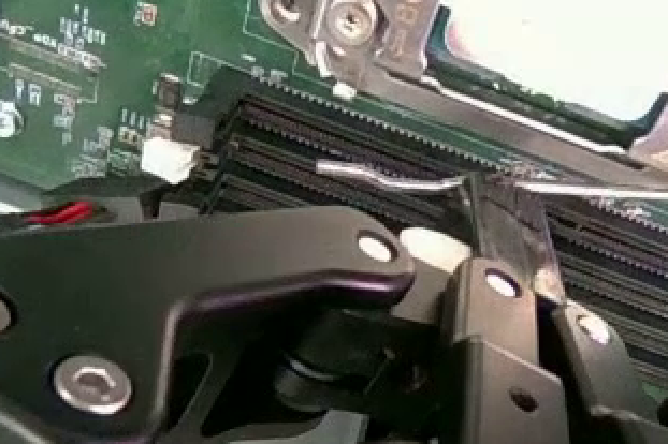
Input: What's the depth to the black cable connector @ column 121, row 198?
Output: about 16.3 cm
